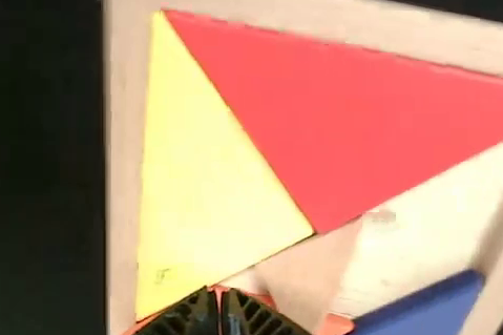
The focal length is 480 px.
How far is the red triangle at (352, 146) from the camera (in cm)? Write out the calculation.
True size ≈ 4.7 cm
Edge pixels: (336, 227), (372, 50)
Size in the image = √((372 − 336)² + (227 − 50)²) = 181 px
Distance from the camera = focal length × true size / size in the image = 480 × 4.7 / 181 = 12.5 cm
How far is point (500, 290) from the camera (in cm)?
14.1
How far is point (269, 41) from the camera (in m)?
0.112
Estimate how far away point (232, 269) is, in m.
0.148
